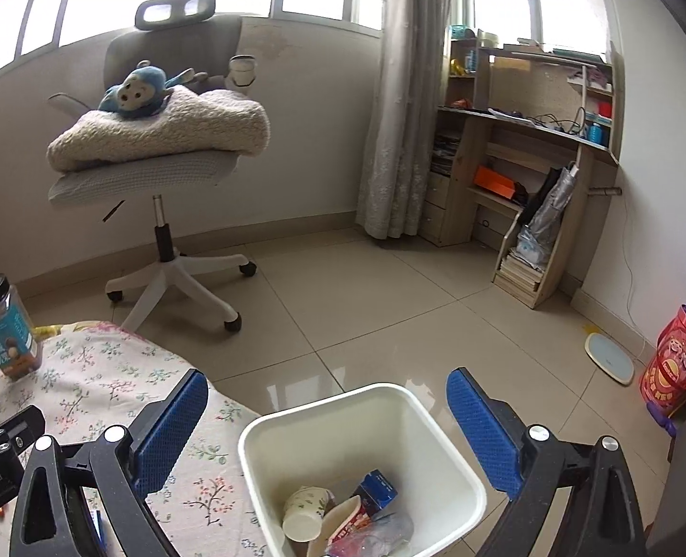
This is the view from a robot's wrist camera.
In three-dimensional space, how far apart are pixel (x=468, y=150) and pixel (x=516, y=270)? Roughly is fine.
25 in

Pixel (x=516, y=270): more than 30 in from the lens or not? Answer yes or no.
Yes

Is pixel (x=293, y=423) nearer the camera than pixel (x=340, y=187), or is it the reverse?
Pixel (x=293, y=423)

camera to pixel (x=330, y=38) distance pls
Roughly is fine.
41 in

